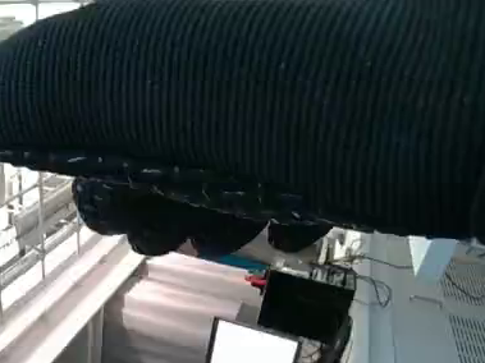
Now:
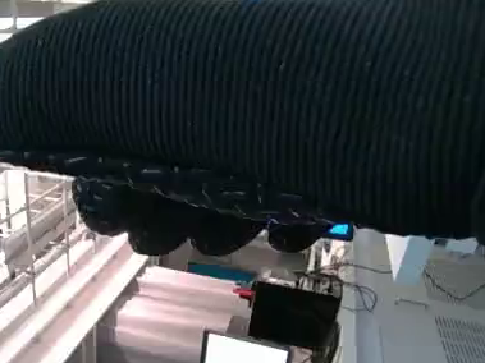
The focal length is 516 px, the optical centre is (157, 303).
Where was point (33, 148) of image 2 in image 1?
on the gripper
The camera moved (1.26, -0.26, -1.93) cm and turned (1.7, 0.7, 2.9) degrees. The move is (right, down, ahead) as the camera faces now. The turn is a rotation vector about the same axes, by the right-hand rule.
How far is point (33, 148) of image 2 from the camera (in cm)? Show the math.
In image 1: it moves with the camera, so can't triangulate
Estimated depth ≈ 7.5 cm
